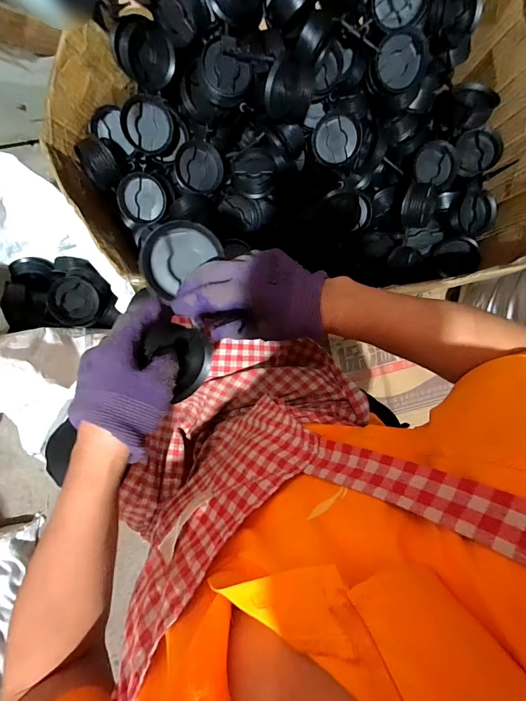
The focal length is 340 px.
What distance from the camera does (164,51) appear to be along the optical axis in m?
0.498

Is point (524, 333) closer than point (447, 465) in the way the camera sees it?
No

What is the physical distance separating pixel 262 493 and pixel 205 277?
187mm

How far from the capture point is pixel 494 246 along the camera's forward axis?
1.908ft

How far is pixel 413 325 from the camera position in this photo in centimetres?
29.9

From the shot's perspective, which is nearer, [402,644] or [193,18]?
[402,644]

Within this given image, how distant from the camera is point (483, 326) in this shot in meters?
0.300

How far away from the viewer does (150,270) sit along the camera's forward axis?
0.327 metres

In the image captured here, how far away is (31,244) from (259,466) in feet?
2.023

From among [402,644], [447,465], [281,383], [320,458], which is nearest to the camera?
[402,644]

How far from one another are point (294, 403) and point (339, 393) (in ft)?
0.194

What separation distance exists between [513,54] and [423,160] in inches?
6.61

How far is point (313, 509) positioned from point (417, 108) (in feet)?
2.114

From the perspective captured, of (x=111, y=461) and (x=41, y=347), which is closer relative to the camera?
(x=111, y=461)

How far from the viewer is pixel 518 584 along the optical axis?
0.136 m

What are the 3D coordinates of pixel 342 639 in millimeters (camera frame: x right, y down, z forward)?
(33, 120, 143)

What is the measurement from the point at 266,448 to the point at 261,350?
178mm

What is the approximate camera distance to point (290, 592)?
0.543 feet

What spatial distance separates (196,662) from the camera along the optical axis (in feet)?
0.573

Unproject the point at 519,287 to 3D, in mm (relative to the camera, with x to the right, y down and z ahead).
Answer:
(448, -111, 600)

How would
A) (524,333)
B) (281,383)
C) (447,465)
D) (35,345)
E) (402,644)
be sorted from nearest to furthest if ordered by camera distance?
(402,644)
(447,465)
(524,333)
(281,383)
(35,345)

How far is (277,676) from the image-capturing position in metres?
0.164

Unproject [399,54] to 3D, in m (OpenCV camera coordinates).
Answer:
(0.199, -0.433, 0.504)
